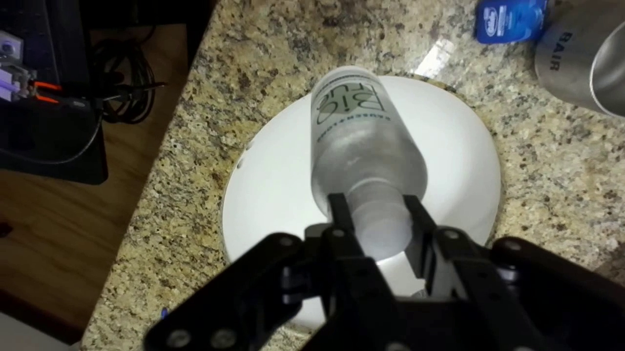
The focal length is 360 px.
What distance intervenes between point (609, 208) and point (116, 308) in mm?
717

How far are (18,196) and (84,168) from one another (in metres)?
1.394

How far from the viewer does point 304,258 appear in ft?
0.393

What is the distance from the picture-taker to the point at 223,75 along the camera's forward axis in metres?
0.410

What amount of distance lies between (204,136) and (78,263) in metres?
1.758

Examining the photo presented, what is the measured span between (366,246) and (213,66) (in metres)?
0.333

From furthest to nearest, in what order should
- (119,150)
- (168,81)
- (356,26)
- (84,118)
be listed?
(119,150)
(168,81)
(84,118)
(356,26)

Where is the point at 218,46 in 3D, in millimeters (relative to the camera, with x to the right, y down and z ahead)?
(-104, -145, 397)

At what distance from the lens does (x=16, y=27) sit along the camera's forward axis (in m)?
0.526

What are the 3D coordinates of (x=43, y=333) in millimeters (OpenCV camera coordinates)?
(-1484, 867, 1980)

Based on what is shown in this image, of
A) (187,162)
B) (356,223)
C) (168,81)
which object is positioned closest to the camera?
(356,223)

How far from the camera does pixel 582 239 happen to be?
1.432 feet

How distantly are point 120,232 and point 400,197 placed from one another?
1798 millimetres

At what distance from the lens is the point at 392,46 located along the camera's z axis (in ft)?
1.227

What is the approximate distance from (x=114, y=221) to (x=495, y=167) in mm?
1678

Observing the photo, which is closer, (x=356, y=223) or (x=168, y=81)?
(x=356, y=223)

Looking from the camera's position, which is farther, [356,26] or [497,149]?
[497,149]

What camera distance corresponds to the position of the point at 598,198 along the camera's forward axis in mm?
412

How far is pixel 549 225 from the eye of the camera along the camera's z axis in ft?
1.429

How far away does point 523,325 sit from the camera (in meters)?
0.077

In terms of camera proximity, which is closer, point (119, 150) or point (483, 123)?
point (483, 123)

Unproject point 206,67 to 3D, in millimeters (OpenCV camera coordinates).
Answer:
(-121, -125, 408)

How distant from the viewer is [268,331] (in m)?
0.111
